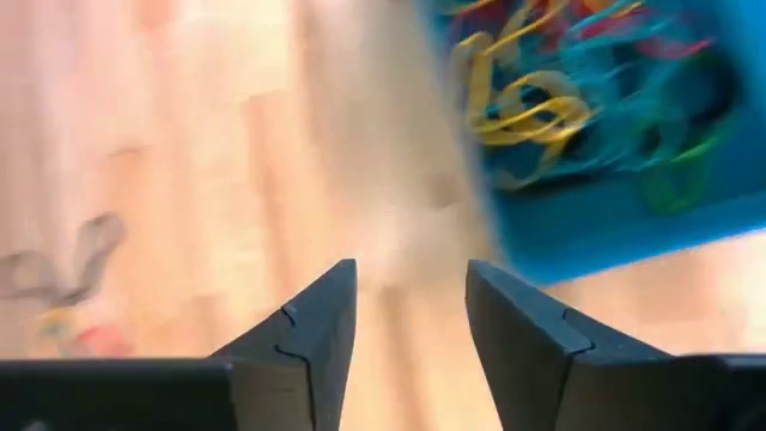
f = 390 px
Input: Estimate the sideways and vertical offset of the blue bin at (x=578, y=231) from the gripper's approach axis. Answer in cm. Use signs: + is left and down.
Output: (-10.9, 3.7)
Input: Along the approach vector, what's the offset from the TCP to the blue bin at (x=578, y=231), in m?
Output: 0.122
